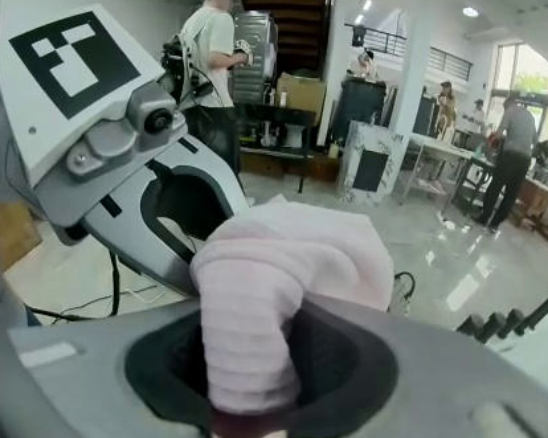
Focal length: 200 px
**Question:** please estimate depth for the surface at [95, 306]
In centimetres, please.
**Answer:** 84.0 centimetres

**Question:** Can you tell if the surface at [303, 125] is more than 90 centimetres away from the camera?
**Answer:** yes

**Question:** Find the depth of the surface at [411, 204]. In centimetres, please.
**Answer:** 222.7 centimetres

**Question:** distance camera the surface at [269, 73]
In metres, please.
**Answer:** 2.233 metres

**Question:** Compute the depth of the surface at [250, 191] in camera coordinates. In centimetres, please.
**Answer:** 209.2 centimetres

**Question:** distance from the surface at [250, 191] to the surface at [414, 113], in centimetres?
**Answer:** 210.4 centimetres

